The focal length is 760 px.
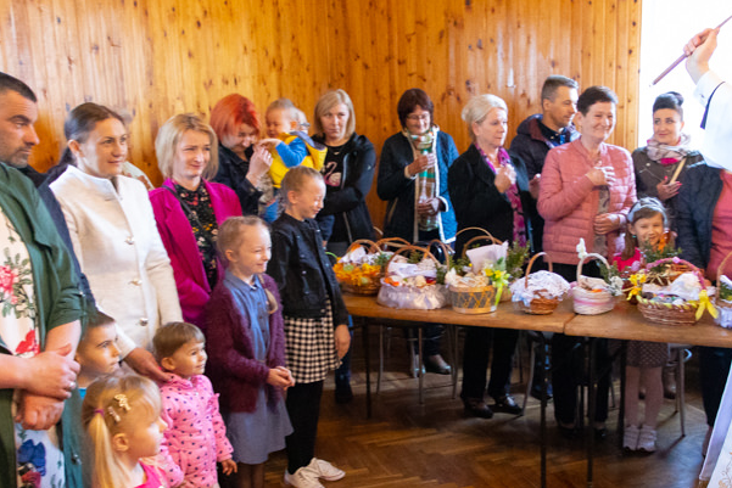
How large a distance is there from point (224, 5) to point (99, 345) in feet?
12.7

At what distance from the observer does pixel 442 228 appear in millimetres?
4530

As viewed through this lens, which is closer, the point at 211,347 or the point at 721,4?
the point at 211,347

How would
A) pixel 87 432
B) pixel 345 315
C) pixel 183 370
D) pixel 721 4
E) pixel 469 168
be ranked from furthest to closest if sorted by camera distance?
pixel 721 4, pixel 469 168, pixel 345 315, pixel 183 370, pixel 87 432

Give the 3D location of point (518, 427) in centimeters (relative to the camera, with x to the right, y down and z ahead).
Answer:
(81, 98, 395)

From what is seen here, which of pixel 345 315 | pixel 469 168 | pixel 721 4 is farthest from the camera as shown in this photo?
pixel 721 4

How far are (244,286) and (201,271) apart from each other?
276 mm

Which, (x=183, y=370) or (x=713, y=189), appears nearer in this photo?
(x=183, y=370)

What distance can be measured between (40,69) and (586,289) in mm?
3196

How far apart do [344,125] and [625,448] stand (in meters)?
2.35

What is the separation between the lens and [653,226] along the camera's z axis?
3257 millimetres

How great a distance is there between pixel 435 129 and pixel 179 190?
194 cm

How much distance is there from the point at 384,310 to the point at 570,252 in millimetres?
1011

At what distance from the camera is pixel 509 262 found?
350 centimetres

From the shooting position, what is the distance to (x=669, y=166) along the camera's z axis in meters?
3.87

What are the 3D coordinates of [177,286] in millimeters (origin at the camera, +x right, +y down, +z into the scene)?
(-723, 166, 2988)

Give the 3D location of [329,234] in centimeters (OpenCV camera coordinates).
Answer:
(-21, -5, 446)

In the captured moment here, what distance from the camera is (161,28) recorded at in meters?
5.08

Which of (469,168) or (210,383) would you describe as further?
(469,168)

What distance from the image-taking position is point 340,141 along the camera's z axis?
14.7ft

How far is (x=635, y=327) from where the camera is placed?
284 cm

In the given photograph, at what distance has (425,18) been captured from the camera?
6126 millimetres

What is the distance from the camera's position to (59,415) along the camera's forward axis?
1799 mm
